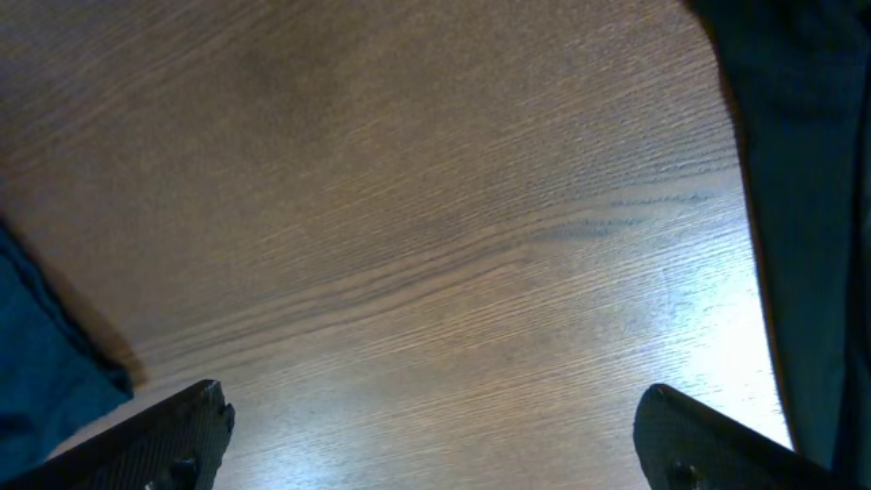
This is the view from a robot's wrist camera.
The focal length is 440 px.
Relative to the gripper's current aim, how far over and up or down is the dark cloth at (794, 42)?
16.1cm to the right, 7.1cm up
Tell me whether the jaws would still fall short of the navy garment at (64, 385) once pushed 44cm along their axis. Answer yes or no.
no
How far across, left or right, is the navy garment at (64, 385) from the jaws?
27.4cm to the left
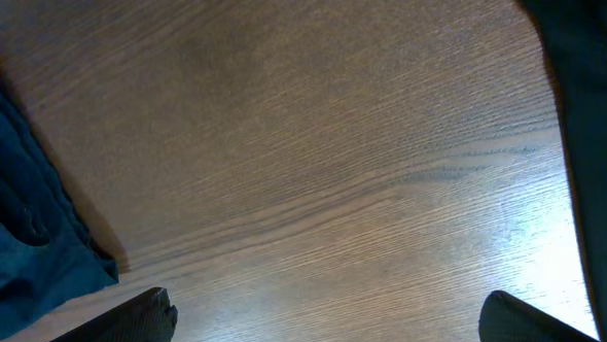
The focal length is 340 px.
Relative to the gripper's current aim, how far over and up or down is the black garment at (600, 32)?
16.2cm to the right, 7.1cm up
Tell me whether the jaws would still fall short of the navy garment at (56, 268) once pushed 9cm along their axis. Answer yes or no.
yes
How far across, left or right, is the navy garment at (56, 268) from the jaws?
26.1cm to the left
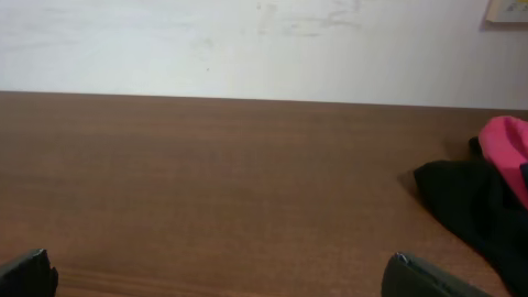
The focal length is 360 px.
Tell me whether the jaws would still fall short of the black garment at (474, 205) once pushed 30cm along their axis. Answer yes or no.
no
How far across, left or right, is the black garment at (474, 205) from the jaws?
24.8cm to the right
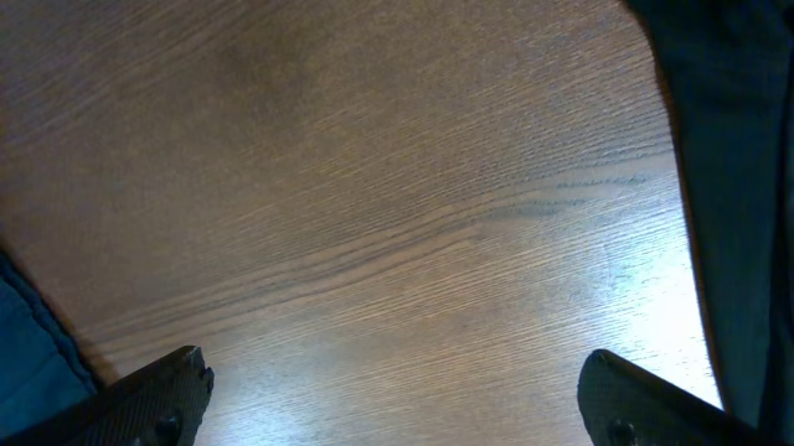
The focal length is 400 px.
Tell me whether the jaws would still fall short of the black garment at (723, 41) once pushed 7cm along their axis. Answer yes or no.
yes
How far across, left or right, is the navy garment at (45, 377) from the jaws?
28.7cm to the left
